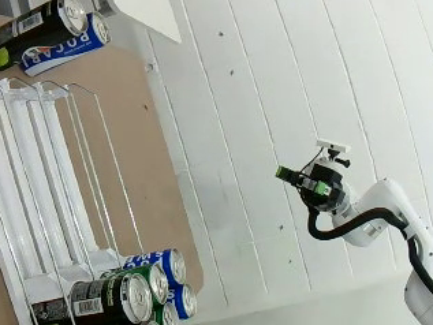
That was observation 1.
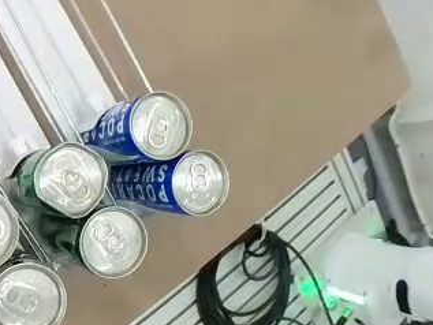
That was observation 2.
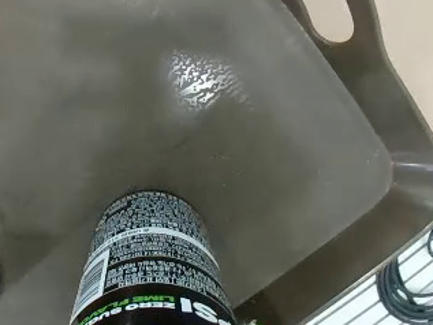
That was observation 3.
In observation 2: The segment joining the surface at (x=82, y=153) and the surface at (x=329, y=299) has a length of 0.6 m.
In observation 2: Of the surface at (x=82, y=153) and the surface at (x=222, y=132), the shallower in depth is the surface at (x=82, y=153).
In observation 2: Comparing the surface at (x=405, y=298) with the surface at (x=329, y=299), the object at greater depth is the surface at (x=329, y=299).
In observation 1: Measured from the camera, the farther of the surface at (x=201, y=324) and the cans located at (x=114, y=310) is the surface at (x=201, y=324).
